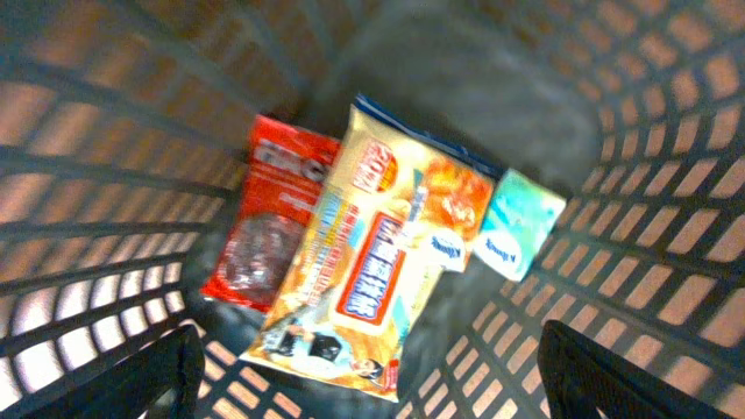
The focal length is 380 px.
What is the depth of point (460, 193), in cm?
29.2
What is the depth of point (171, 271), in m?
0.31
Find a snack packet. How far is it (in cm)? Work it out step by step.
Location: (293, 153)
Edges: (242, 303), (297, 129)
Span in pixels = sqrt((297 - 242)^2 + (303 - 129)^2) = 182 px
True span: about 15.2 cm
Distance = focal length * true span / span in pixels = 380 * 15.2 / 182 = 31.7 cm
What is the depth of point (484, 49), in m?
0.33
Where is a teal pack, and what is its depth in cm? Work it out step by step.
Location: (526, 207)
Edges: (490, 267), (537, 185)
Span in pixels = sqrt((537 - 490)^2 + (267 - 185)^2) = 95 px
True span: about 7.6 cm
Distance = focal length * true span / span in pixels = 380 * 7.6 / 95 = 30.4 cm
